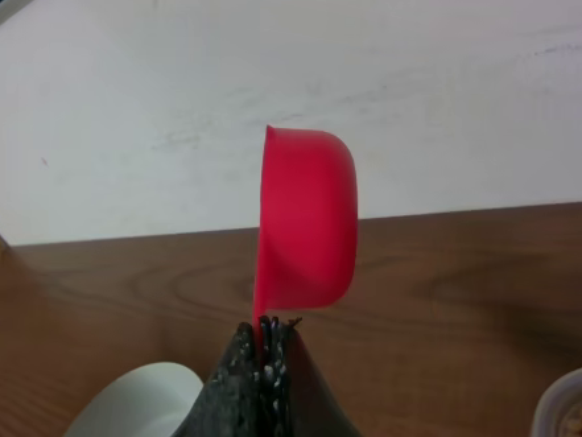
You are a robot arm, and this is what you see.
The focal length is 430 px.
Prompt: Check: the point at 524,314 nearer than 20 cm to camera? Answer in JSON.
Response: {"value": false}

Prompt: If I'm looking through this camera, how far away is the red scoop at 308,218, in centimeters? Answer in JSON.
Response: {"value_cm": 10.0}

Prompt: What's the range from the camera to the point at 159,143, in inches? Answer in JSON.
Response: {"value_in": 21.1}

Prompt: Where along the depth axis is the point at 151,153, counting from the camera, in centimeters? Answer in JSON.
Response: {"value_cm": 55.5}

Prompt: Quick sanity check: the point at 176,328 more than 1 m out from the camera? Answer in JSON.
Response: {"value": false}

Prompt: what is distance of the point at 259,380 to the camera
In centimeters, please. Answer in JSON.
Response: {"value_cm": 7.6}

